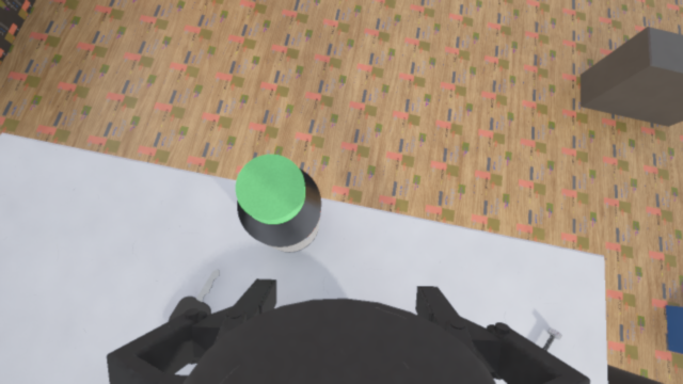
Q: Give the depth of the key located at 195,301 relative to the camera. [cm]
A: around 23.3 cm
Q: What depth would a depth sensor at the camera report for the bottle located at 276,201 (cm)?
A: around 13.3 cm
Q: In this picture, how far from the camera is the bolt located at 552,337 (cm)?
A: around 24.7 cm
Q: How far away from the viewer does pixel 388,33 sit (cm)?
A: around 132.7 cm
